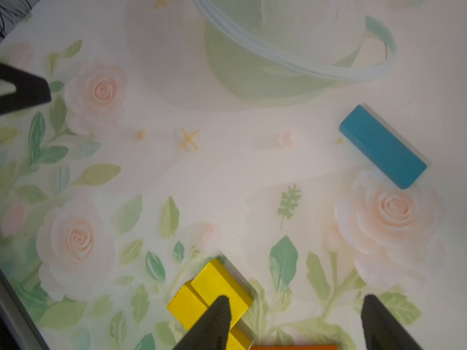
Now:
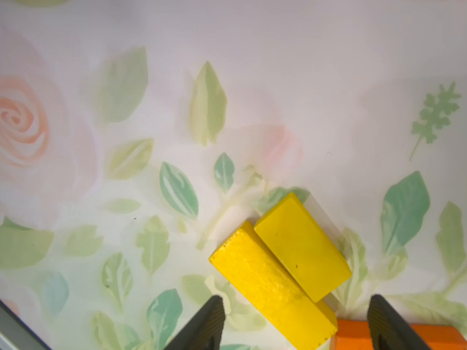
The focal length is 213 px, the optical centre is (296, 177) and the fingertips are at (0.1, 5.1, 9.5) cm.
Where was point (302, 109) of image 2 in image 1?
[218, 211]
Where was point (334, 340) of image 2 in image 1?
out of view
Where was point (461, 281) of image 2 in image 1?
[332, 306]
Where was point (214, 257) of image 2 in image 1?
[170, 305]
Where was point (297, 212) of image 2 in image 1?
[213, 270]
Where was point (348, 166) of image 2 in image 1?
[246, 238]
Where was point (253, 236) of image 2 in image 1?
[190, 288]
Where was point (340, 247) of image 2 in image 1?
[248, 291]
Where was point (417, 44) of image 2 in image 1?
[271, 169]
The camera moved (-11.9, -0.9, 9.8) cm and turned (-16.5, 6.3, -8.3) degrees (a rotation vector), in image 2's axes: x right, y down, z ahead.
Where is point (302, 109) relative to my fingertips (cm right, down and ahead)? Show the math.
Match in image 1: (218, 211)
Lens distortion: small
Without the rotation = (218, 211) rotated by (16.5, -6.3, 8.3) degrees = (190, 135)
Shift in x = 190 - 302 = -112 px
Pixels from centre = 190 - 296 = -106 px
Depth = (focal length * move right - pixels from centre * move ahead) / shift = (213 * (-11.9) - (-106) * 9.8) / (-112) = (-2534.7 - (-1038.8)) / (-112) = -1495.9 / (-112) = 13.4 cm
Right of the camera: about 0.4 cm
Down from the camera: about -4.0 cm
From the fingertips = (right, down, depth) - fingertips = (0.4, -4.0, 13.4) - (0.1, 5.1, 9.5) = (0.3, -9.1, 3.9) cm
Between the fingers? no
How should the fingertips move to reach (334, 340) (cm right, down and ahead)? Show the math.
Match in image 1: out of view, so can't triangulate
Depth: about 14.7 cm
Right of the camera: about 2.6 cm
Down from the camera: about 10.5 cm
From the fingertips = (right, down, depth) - fingertips = (2.6, 10.5, 14.7) - (0.1, 5.1, 9.5) = (2.5, 5.4, 5.2) cm
Between the fingers? no
